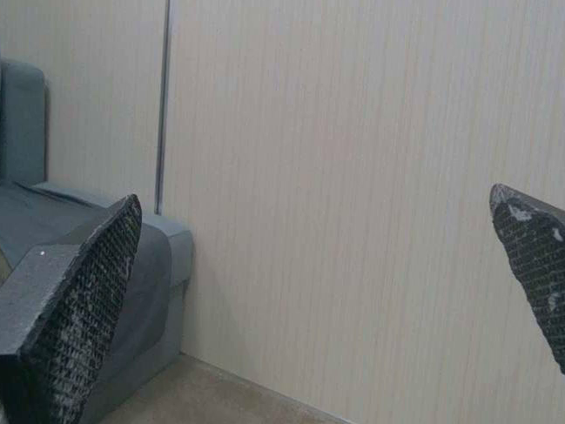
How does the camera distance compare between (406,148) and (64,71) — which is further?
(64,71)

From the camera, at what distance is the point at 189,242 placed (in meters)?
1.064

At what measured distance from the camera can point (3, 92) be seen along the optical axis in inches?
44.90

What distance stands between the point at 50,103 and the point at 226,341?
741mm

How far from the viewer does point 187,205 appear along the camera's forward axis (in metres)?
1.089

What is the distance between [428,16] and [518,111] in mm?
210

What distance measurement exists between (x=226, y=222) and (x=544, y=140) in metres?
0.682

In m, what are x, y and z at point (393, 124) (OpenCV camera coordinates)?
(0.223, -0.132, 0.859)

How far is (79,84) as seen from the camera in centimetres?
118.3

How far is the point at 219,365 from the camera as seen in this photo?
110.4cm

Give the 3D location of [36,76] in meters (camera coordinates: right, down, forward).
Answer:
(-0.707, -0.293, 1.208)

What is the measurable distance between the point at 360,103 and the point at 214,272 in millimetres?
482

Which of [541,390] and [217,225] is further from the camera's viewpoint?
[217,225]

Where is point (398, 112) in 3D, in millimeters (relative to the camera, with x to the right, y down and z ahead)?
(232, -149, 853)

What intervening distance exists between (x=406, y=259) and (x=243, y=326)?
1.380 ft

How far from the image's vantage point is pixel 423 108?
0.833 m

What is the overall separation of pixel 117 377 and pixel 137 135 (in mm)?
477

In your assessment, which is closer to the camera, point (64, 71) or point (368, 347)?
point (368, 347)

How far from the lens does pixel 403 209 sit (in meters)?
0.870

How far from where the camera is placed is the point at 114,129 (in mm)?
1155

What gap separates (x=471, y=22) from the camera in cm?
78.1
